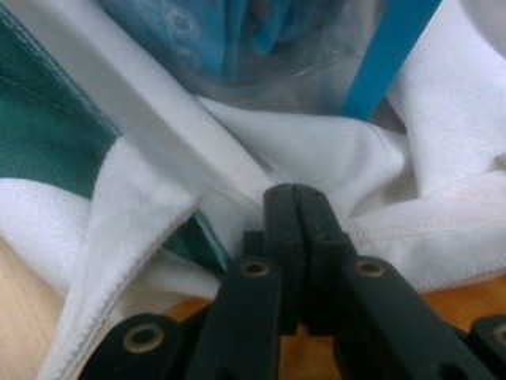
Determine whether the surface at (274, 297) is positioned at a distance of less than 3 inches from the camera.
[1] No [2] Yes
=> 2
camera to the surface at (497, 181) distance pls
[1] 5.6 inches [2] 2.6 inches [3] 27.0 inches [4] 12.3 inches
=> 1
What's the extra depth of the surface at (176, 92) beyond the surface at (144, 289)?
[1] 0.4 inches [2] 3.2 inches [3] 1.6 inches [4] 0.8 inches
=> 3
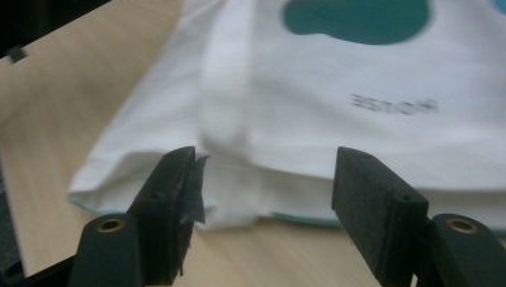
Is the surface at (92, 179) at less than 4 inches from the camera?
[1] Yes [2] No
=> 2
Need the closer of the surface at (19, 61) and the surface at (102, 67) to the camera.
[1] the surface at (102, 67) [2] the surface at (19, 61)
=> 1
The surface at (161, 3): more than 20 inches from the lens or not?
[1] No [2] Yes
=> 1
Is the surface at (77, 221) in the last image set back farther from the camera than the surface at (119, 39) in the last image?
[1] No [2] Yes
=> 1
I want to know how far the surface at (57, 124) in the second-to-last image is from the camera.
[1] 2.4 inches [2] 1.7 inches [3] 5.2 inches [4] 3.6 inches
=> 3
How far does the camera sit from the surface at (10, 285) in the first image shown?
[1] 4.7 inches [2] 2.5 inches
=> 1
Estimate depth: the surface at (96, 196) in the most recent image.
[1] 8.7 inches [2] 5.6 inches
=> 1
